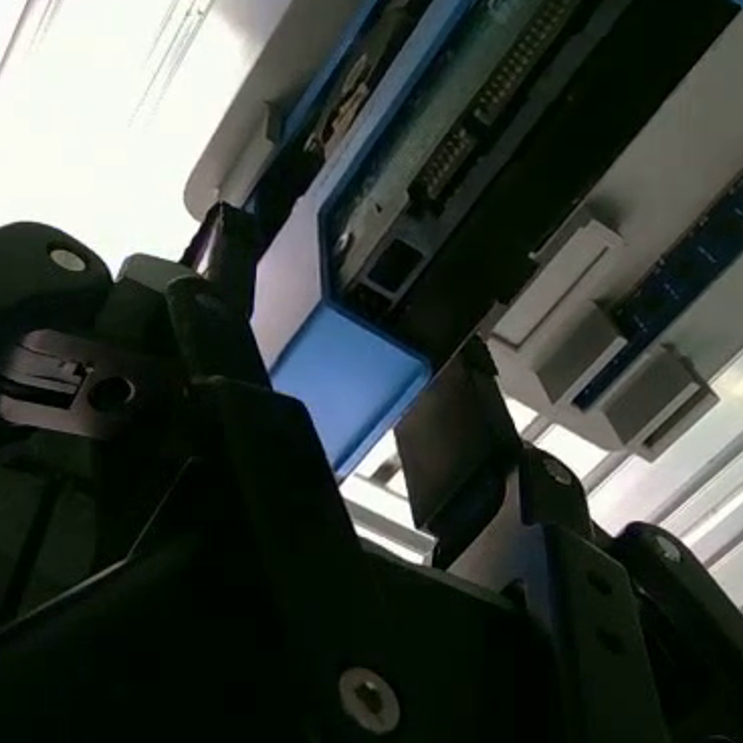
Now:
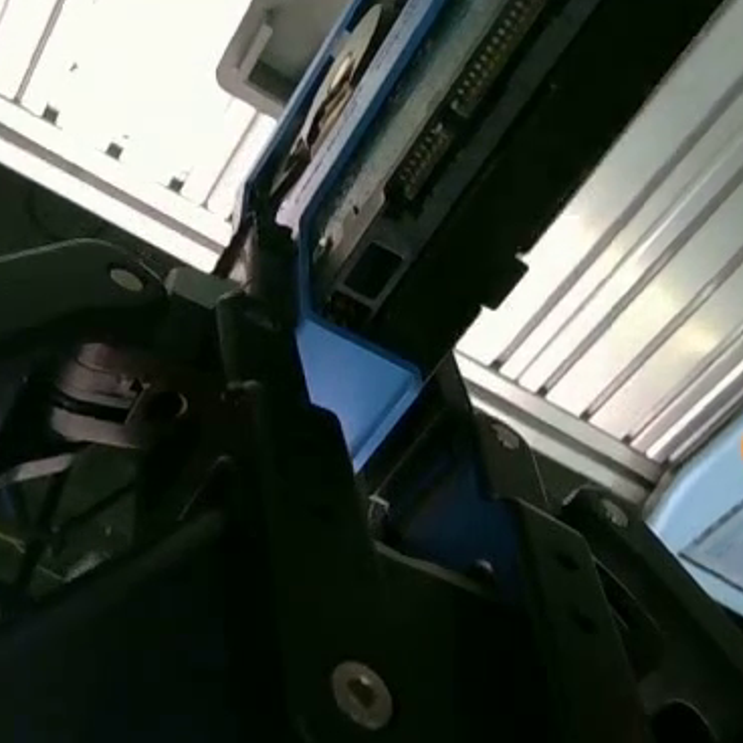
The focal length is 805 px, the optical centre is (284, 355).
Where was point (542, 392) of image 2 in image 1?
hidden
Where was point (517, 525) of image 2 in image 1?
on the gripper
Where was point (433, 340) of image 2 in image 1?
moved
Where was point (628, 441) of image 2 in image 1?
out of view
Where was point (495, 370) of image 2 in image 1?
hidden
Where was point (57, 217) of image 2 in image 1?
hidden
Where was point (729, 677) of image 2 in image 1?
on the gripper
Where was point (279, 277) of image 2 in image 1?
moved
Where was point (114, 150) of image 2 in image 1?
hidden
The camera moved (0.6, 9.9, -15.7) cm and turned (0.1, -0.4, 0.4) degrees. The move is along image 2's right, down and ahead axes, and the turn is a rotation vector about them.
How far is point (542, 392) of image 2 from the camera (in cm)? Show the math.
Same point in image 1: hidden, so can't triangulate
Depth by eye ≈ 54.6 cm
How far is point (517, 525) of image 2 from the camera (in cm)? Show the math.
Same point in image 1: it moves with the camera, so can't triangulate
Depth by eye ≈ 9.8 cm
